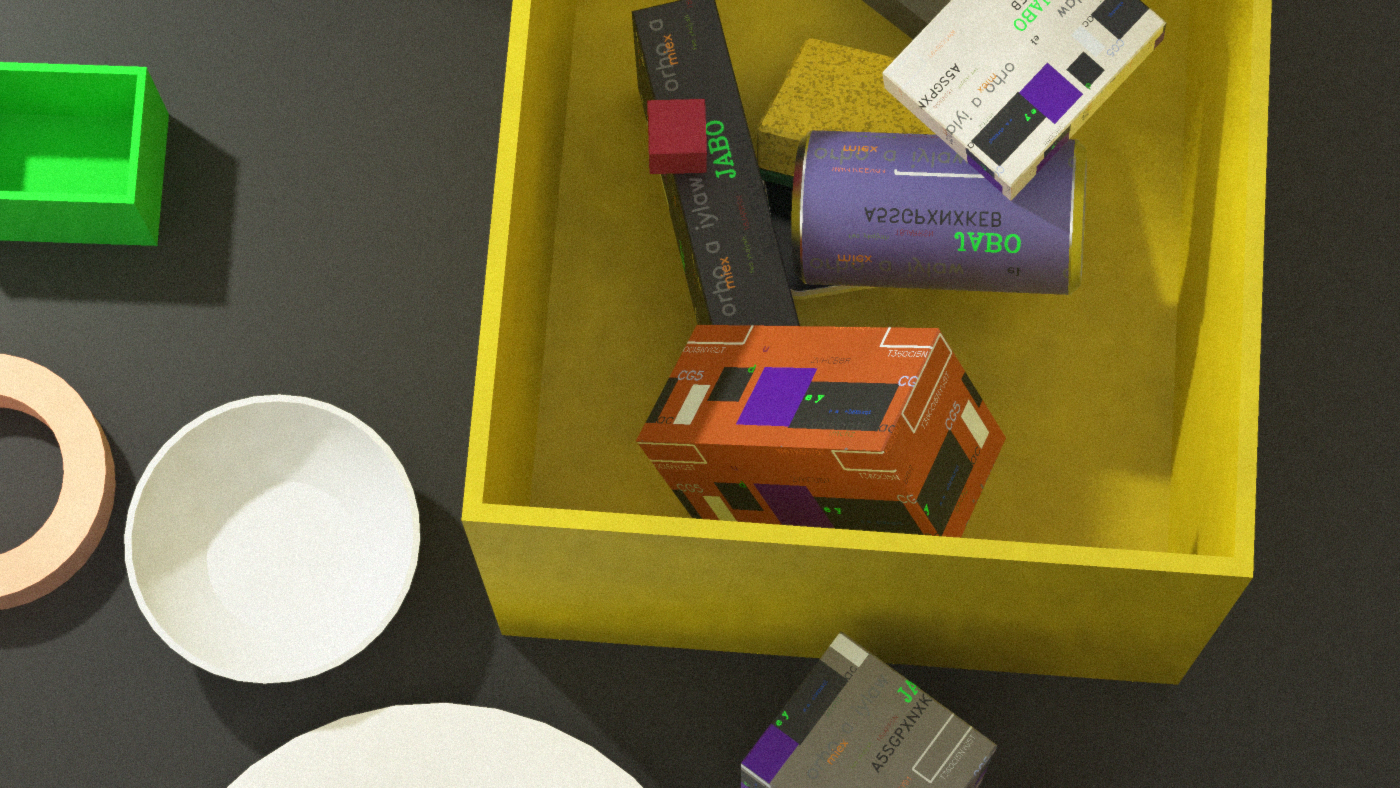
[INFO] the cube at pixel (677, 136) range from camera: 1.39 m.
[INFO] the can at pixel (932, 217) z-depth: 1.37 m.
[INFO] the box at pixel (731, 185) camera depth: 1.41 m.
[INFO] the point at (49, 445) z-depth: 1.48 m.
